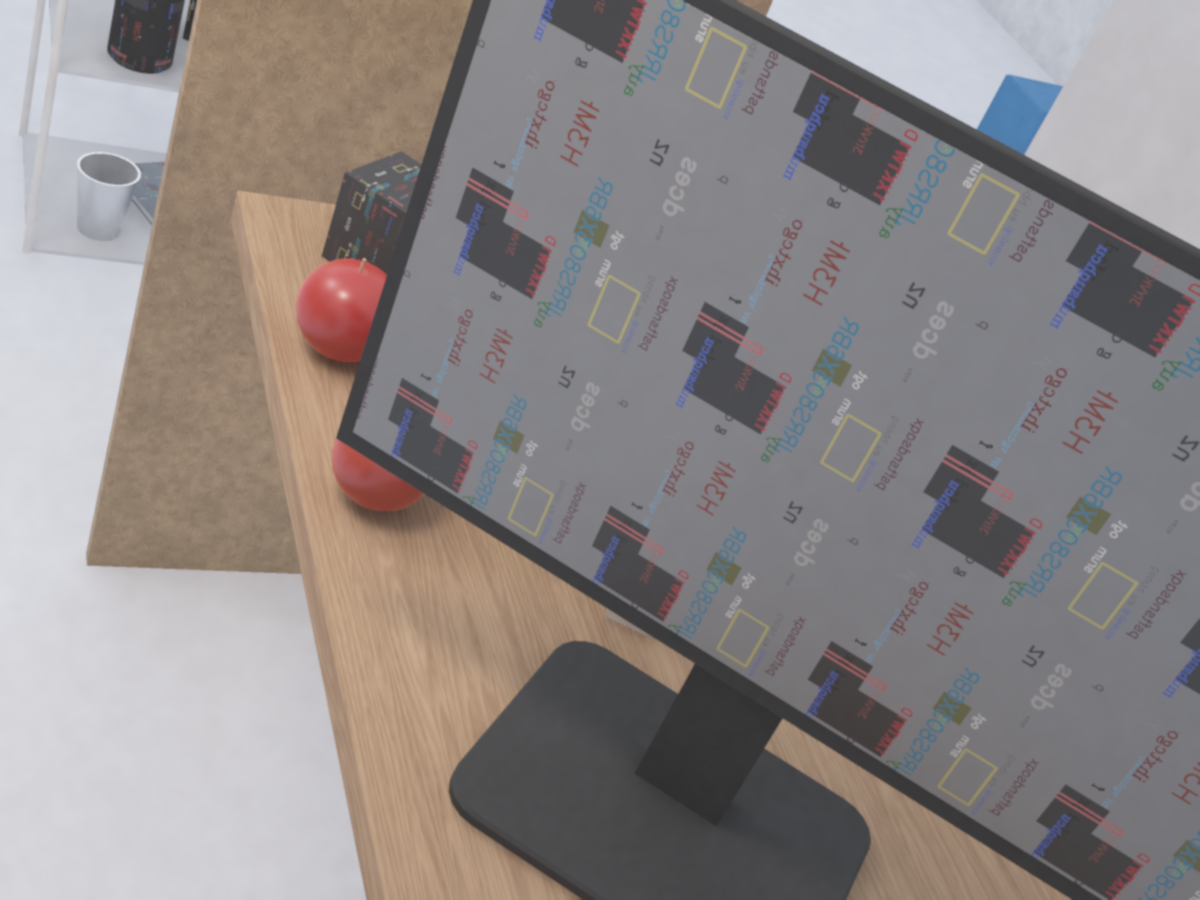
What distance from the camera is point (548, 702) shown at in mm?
919

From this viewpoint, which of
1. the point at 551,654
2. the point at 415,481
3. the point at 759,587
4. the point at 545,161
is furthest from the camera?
the point at 551,654

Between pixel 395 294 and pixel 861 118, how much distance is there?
0.27 m

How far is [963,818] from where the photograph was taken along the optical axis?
0.80 metres

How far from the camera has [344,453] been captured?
3.209 feet

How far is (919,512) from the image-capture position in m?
0.73

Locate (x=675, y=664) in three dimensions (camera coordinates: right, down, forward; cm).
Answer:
(4.8, 13.6, 99.6)

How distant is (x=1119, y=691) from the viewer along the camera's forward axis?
28.69 inches

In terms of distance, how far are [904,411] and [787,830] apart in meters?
0.31

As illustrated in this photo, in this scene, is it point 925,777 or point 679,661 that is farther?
point 679,661

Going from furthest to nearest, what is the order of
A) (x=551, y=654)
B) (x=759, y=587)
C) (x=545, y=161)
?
(x=551, y=654)
(x=759, y=587)
(x=545, y=161)

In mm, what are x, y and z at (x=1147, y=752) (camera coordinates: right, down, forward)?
(257, 142, 736)

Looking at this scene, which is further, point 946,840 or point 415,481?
point 946,840

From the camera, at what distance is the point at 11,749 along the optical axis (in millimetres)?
1591

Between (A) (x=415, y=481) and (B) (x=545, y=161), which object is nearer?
(B) (x=545, y=161)

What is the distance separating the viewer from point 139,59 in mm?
2102

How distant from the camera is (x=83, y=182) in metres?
2.23

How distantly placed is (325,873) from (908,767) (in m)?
0.96

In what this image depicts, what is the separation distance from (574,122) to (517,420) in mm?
165

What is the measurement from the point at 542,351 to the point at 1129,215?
29.0cm

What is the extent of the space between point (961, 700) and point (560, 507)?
22.5 cm

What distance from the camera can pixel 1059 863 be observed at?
78.5 cm

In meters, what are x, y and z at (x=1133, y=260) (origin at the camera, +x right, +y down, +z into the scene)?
(0.218, -0.077, 0.640)
